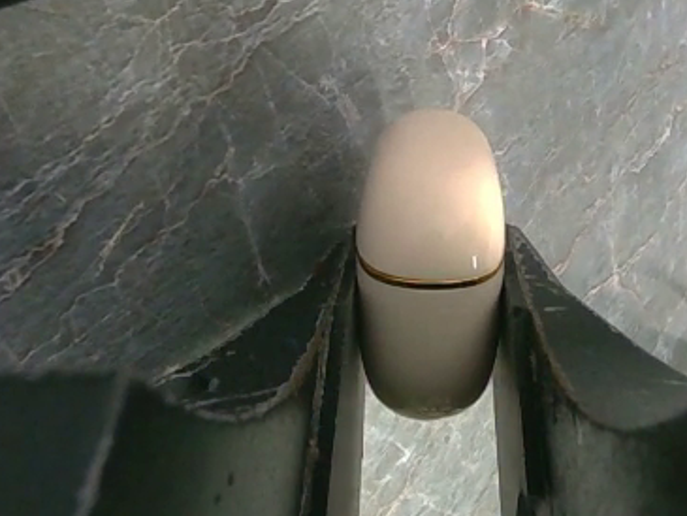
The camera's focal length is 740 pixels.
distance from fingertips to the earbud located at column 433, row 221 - 37 millimetres
